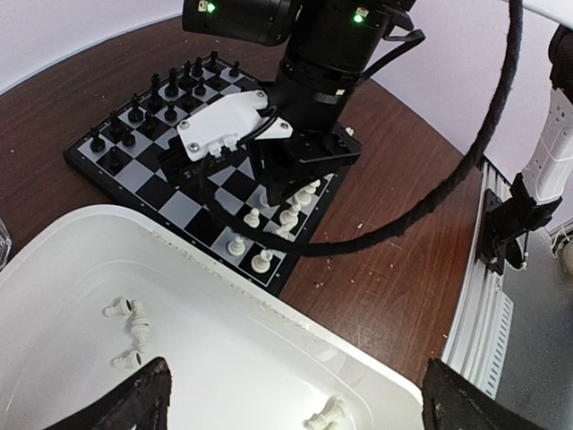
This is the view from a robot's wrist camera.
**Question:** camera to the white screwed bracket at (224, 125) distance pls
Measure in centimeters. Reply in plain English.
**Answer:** It's 19.5cm away.

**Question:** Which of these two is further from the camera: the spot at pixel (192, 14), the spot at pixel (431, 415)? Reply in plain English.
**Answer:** That's the spot at pixel (192, 14).

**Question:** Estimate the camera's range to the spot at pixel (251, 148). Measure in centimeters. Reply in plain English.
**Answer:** About 26.7cm.

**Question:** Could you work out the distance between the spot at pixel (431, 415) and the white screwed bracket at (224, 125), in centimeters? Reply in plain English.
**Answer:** The distance is about 19.8cm.

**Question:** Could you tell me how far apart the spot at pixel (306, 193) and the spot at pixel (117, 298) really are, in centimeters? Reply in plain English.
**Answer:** Somewhere around 21.9cm.

